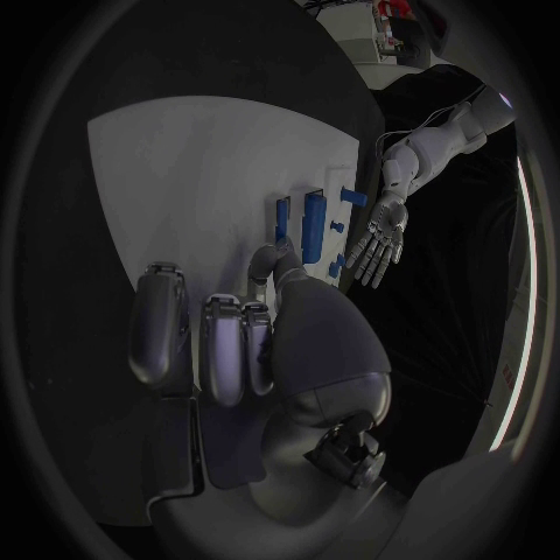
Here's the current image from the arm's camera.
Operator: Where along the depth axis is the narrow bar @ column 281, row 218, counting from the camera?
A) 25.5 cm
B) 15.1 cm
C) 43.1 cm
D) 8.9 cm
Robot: B
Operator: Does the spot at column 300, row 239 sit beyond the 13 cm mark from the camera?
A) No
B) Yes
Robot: B
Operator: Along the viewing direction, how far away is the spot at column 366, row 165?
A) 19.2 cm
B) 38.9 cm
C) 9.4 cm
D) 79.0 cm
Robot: B
